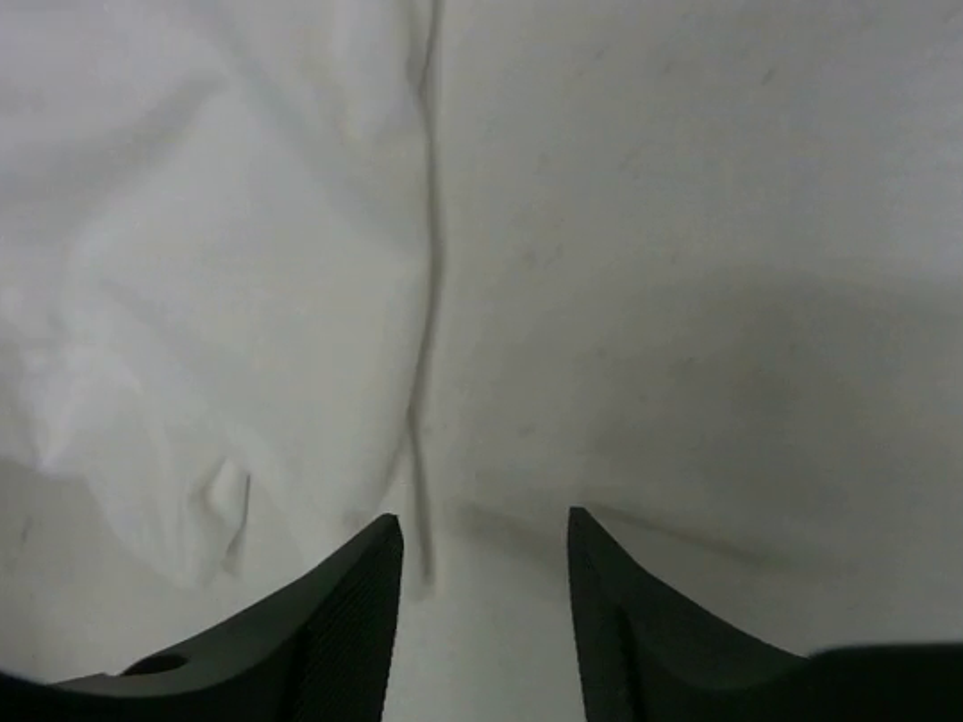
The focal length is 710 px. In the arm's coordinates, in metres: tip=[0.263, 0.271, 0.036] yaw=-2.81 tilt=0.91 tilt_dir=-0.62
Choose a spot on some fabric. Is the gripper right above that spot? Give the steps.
Fabric: at (165, 268)
Going straight down, the gripper lands at: (537, 505)
Offset right in the picture ≈ -0.147 m
Offset up in the picture ≈ 0.061 m
Picture right, in the arm's axes = (cos(yaw), sin(yaw)) = (cos(-2.81), sin(-2.81)) = (-0.946, -0.326)
Picture up, in the arm's axes = (-sin(yaw), cos(yaw)) = (0.326, -0.946)
Move = offset right × picture right + offset up × picture up = -0.147 × (-0.946, -0.326) + 0.061 × (0.326, -0.946) = (0.159, -0.010) m
Goal = tip + move = (0.263, 0.271) + (0.159, -0.010) = (0.422, 0.261) m
Length of the move = √(0.159² + (-0.010)²) = 0.159 m
Lined up (within 0.02 m)? 0.159 ≥ 0.02, so no
